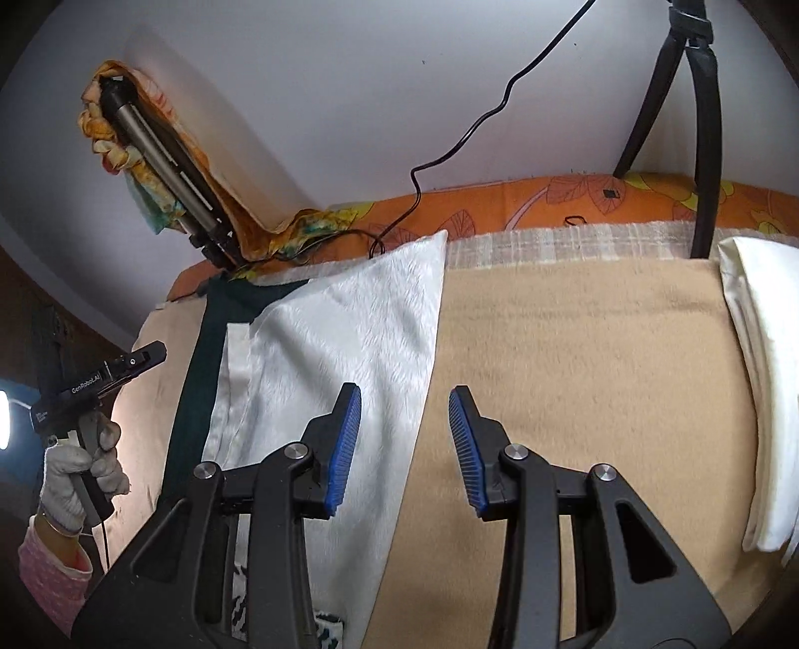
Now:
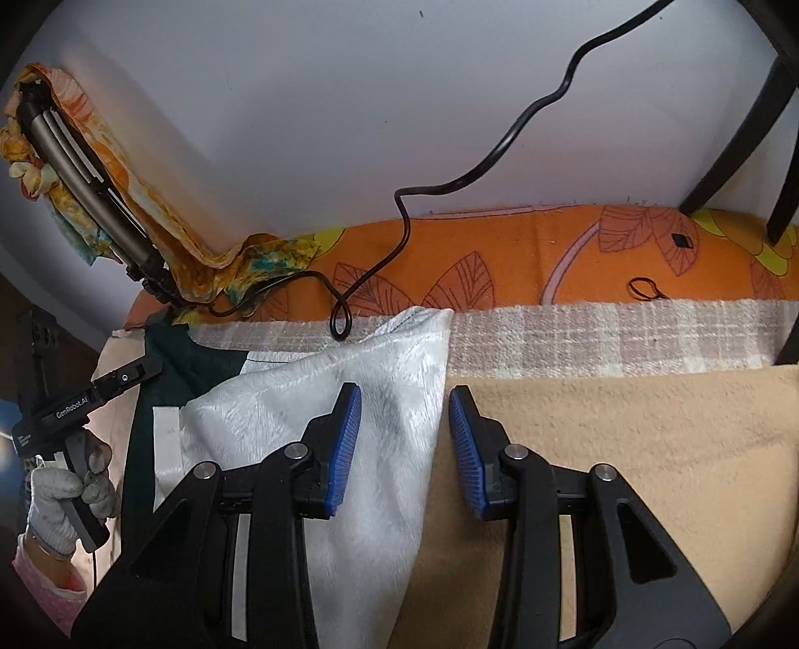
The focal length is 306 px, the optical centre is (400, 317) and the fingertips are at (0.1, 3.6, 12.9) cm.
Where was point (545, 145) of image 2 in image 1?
[508, 138]
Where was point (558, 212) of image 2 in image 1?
[520, 182]
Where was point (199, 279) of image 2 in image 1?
[253, 247]
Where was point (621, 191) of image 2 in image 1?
[565, 166]
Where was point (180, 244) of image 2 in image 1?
[246, 213]
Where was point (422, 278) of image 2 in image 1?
[429, 226]
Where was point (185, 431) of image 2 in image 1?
[256, 336]
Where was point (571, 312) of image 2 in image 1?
[521, 233]
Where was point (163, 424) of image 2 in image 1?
[236, 333]
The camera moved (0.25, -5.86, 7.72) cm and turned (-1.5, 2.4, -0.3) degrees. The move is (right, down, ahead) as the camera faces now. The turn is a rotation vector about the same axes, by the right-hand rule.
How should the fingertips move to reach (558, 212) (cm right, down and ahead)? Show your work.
In image 1: (520, 182)
Lens distortion: large, but it mostly cancels out here
With the camera's turn undone = (520, 182) rotated by (1.5, -2.4, 0.3) degrees = (507, 175)
Shift in x = 507 - 558 = -51 px
Pixels from centre = 507 - 400 = 107 px
Depth = (focal length × move right - pixels from centre × move ahead) / shift = (306 × 0.25 - 107 × 7.72) / (-51) = (76.5 - 826.04) / (-51) = -749.54 / (-51) = 14.7 cm
Right of the camera ≈ 8.8 cm
Down from the camera ≈ -5.8 cm
Offset = (right, down, depth) - fingertips = (8.8, -5.8, 14.7) - (0.1, 3.6, 12.9) = (8.7, -9.4, 1.8) cm
Is that point where the fingertips would close? no
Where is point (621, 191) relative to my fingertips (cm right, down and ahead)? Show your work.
In image 1: (565, 166)
Lens distortion: too large to triangulate
Estimated depth ≈ 12.7 cm
Right of the camera ≈ 12.4 cm
Down from the camera ≈ -7.0 cm
Offset = (right, down, depth) - fingertips = (12.4, -7.0, 12.7) - (0.1, 3.6, 12.9) = (12.3, -10.6, -0.2) cm
Is that point where the fingertips would close? no
